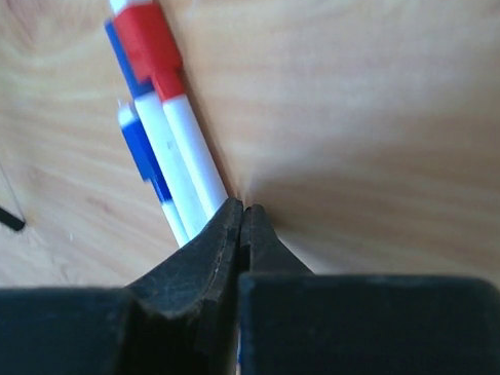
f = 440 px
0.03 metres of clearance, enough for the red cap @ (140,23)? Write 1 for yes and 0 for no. 1
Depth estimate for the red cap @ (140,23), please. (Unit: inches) 5.6 inches.
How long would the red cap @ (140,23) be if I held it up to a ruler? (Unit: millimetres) 32 millimetres.
